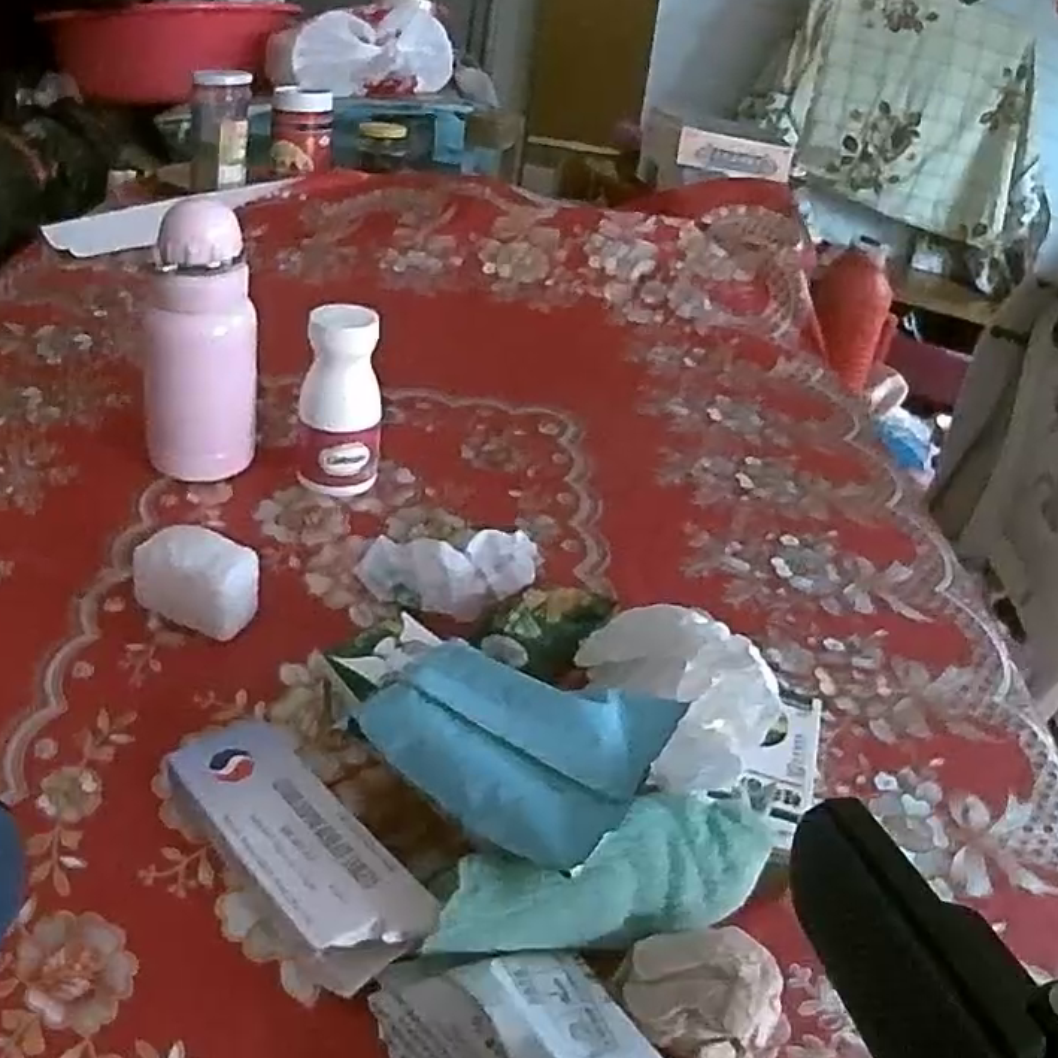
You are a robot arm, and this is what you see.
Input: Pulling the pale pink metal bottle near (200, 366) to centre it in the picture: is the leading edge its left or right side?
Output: Right
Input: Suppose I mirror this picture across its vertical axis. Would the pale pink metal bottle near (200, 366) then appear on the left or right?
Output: Right
